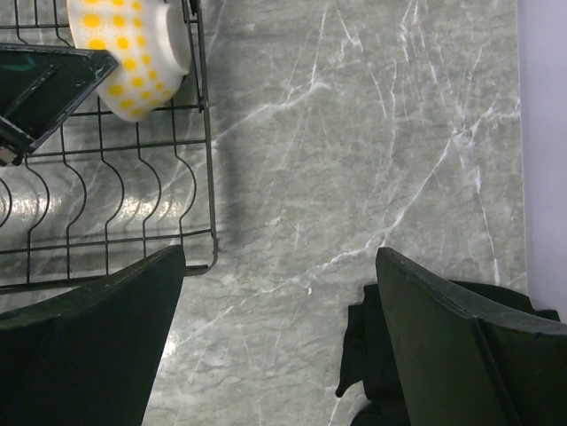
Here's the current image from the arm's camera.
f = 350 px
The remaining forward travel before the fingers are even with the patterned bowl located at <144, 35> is 19 centimetres.
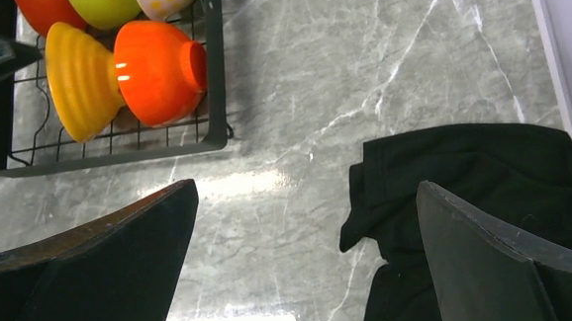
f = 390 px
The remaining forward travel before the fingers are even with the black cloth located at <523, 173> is 13 centimetres.
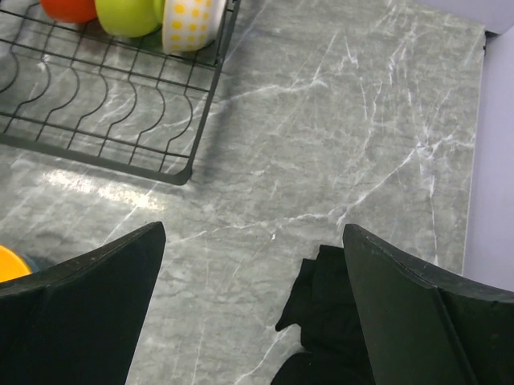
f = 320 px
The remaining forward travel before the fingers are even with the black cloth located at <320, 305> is 5 centimetres.
